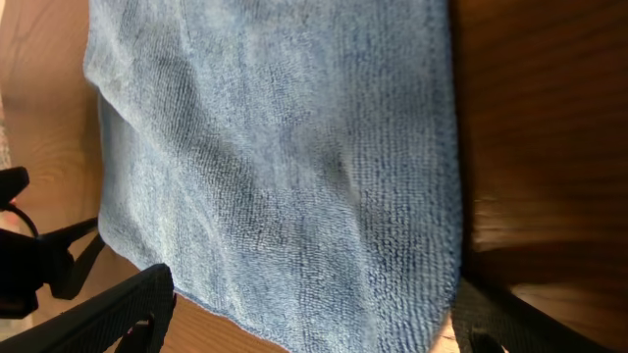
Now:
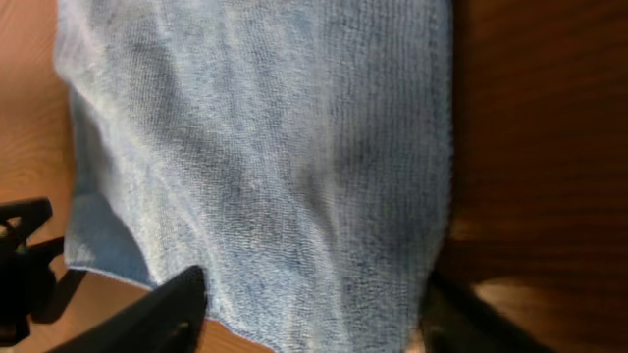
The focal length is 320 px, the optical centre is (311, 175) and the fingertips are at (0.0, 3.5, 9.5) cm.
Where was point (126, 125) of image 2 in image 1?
[148, 132]
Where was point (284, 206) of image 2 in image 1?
[291, 213]
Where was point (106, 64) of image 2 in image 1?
[132, 75]
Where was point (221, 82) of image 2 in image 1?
[236, 97]
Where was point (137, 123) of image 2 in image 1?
[159, 131]
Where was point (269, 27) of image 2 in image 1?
[286, 51]
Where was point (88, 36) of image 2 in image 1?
[117, 49]
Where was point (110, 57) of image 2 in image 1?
[136, 69]
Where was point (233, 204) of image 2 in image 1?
[244, 209]
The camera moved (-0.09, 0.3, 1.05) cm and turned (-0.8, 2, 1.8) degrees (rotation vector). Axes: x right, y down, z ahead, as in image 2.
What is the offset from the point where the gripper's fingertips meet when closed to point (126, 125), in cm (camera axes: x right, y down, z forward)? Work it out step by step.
Match in image 1: (148, 132)
Lens distortion: small
Without the rotation = (148, 132) rotated by (0.8, -2, -1.8) degrees = (132, 132)
Shift in y = 132 − 125 = 7 px, too small to triangulate
Depth by eye ≈ 18.3 cm
Right of the camera = (x − centre x) × depth ÷ focal length = (126 − 311) × 18.3 ÷ 320 = -10.6 cm
Down from the camera = (y − centre y) × depth ÷ focal length = (125 − 175) × 18.3 ÷ 320 = -2.9 cm
Offset = (right, down, depth) − fingertips = (-10.6, -2.9, 18.3) − (0.0, 3.5, 9.5) = (-10.6, -6.4, 8.8) cm
Would closing now pinch that exact spot? no
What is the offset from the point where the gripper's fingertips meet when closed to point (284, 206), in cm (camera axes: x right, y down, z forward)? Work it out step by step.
Match in image 1: (291, 213)
Lens distortion: small
Without the rotation = (291, 213) rotated by (0.8, -2, -1.8) degrees = (281, 209)
Shift in x = 281 − 284 = -3 px, too small to triangulate
Depth by eye ≈ 12.1 cm
Right of the camera = (x − centre x) × depth ÷ focal length = (284 − 311) × 12.1 ÷ 320 = -1.0 cm
Down from the camera = (y − centre y) × depth ÷ focal length = (206 − 175) × 12.1 ÷ 320 = 1.2 cm
Offset = (right, down, depth) − fingertips = (-1.0, 1.2, 12.1) − (0.0, 3.5, 9.5) = (-1.0, -2.3, 2.6) cm
Would closing now pinch that exact spot? no
